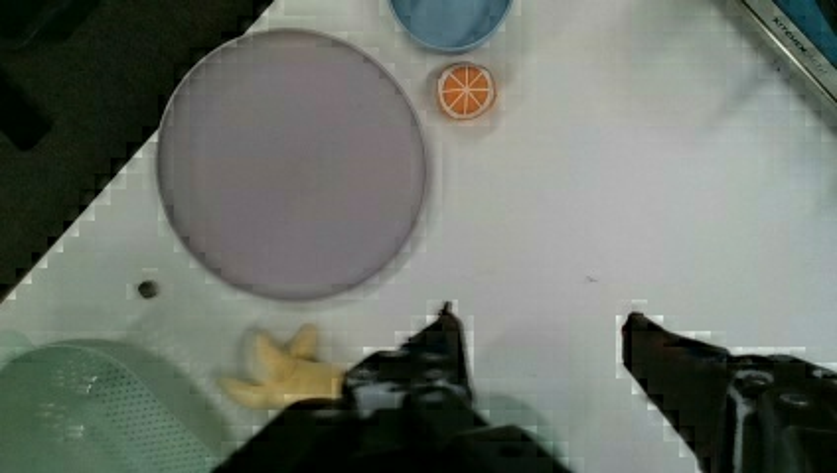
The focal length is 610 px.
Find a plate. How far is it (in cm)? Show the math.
Position in the image: (291, 162)
Opposite edges: (293, 30), (293, 298)
Size in pixels = 298 - 30 = 268 px
Real size ≈ 21.0 cm
Distance = focal length × real size / size in pixels = 610 × 21.0 / 268 = 47.8 cm
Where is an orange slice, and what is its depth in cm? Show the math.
Position in the image: (464, 91)
Opposite edges: (437, 91), (494, 91)
Size in pixels = 494 - 437 = 57 px
Real size ≈ 4.6 cm
Distance = focal length × real size / size in pixels = 610 × 4.6 / 57 = 49.2 cm
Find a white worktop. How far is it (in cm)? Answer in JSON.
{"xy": [632, 188], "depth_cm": 50.4}
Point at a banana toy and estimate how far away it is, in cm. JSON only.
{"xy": [277, 369], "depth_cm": 47.6}
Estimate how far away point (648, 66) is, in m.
0.51
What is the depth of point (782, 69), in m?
0.51
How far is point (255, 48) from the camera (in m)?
0.48
